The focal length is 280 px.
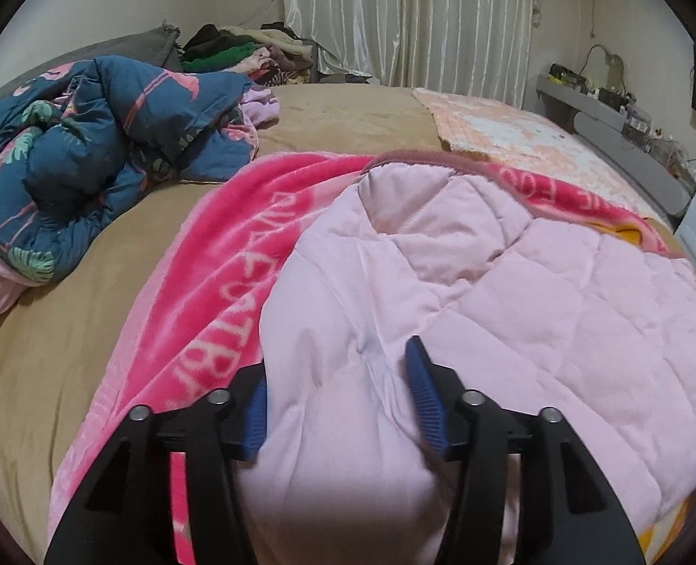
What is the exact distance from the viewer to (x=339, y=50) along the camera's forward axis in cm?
177.6

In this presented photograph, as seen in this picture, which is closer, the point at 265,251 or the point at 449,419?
the point at 449,419

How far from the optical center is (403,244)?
0.576ft

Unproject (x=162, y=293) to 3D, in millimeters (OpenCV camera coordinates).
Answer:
(-203, 13, 260)

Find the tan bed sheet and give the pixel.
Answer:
(49, 360)

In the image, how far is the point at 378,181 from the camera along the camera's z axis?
0.660 feet

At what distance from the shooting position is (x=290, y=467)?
0.072m

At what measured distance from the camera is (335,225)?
0.586 feet

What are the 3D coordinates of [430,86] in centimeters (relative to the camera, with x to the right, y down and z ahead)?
(71.3, -167.4, 189.6)

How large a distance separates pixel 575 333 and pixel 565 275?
50 mm

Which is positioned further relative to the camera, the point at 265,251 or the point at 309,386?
the point at 265,251

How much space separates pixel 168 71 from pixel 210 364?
557 mm

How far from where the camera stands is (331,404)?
0.092 meters

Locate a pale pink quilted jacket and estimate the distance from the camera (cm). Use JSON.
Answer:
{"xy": [459, 278], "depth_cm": 16.0}

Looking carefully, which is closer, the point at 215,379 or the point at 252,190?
the point at 215,379

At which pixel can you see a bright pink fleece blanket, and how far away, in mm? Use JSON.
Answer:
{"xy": [218, 278], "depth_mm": 263}

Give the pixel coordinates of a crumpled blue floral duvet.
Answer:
(86,159)

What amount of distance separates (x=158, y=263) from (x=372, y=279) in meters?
0.314

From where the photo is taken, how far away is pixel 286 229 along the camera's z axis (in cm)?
30.9

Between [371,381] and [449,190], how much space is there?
0.145m

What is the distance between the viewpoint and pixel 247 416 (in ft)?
0.241
